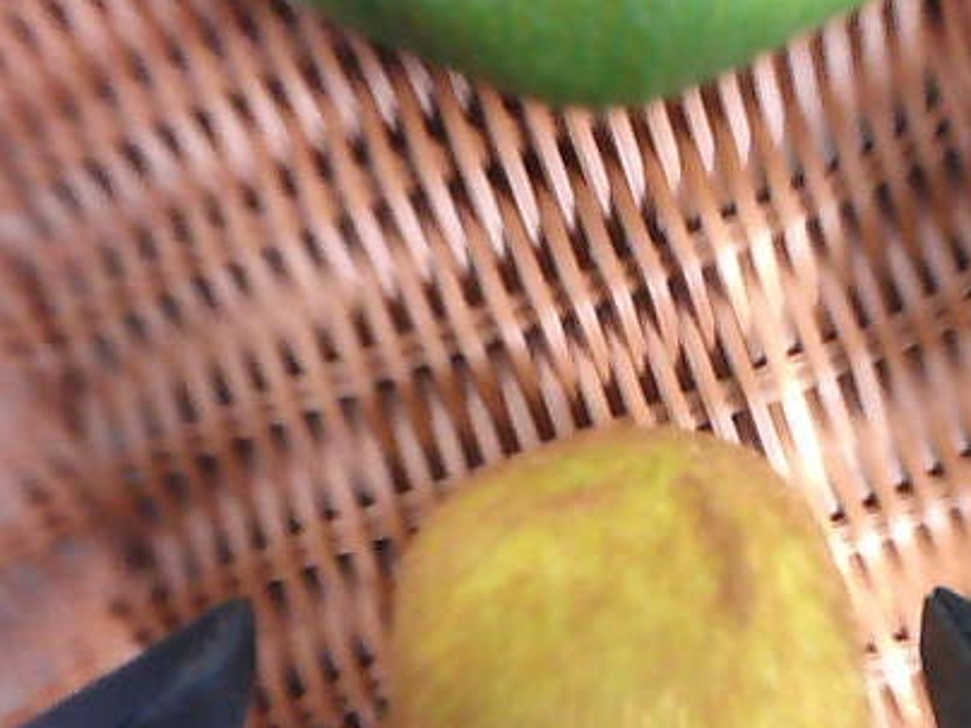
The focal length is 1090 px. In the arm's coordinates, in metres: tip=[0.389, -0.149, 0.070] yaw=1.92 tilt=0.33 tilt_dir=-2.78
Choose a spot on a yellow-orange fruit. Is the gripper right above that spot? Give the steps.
Yellow-orange fruit: at (623, 688)
Going straight down, the gripper lands at: (601, 626)
Error right in the image: about 0.002 m
Error up in the image: about -0.002 m
Image right, in the arm's axes = (cos(yaw), sin(yaw)) = (cos(1.92), sin(1.92)) = (-0.342, 0.940)
Image up, in the arm's axes = (-sin(yaw), cos(yaw)) = (-0.940, -0.342)
Move = error right * image right + error up * image up = 0.002 * (-0.342, 0.940) + (-0.002) * (-0.940, -0.342) = (0.001, 0.003) m
Target = tip + move = (0.389, -0.149) + (0.001, 0.003) = (0.390, -0.146) m
Distance to move = sqrt(0.001^2 + 0.003^2) = 0.003 m
Lined up (within 0.02 m)? 0.003 < 0.02, so yes
